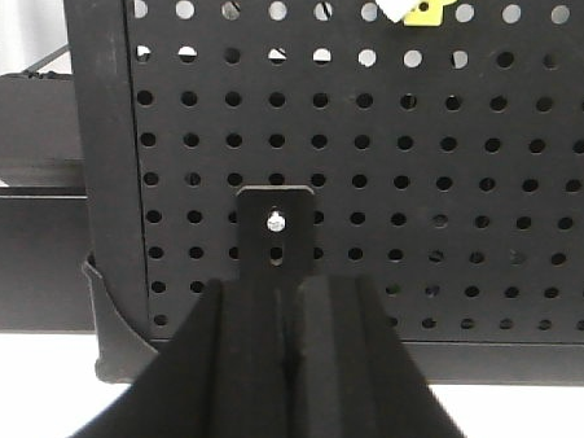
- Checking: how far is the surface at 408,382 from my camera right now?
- about 84 mm
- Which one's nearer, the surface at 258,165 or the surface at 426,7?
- the surface at 426,7
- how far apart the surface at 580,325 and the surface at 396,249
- about 85 mm
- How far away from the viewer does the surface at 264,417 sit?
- about 78 mm
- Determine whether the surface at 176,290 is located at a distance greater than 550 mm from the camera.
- nope
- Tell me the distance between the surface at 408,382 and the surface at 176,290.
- about 190 mm
